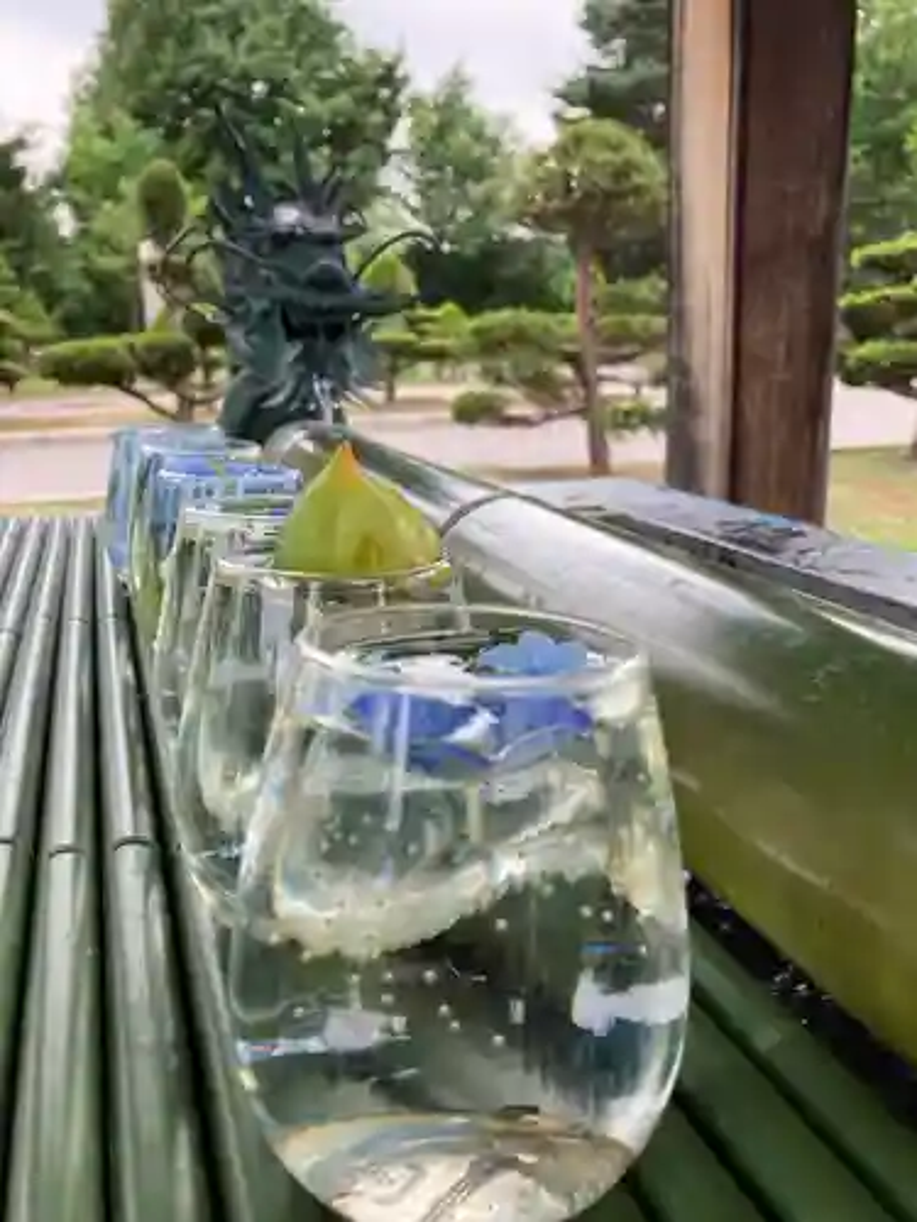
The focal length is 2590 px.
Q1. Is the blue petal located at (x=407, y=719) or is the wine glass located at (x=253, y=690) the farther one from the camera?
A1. The wine glass.

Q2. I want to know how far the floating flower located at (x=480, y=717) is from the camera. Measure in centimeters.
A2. 61.5 cm.

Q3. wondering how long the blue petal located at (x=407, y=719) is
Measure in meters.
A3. 0.029 m.

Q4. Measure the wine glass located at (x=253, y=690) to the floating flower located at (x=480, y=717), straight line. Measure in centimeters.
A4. 12.5 cm.

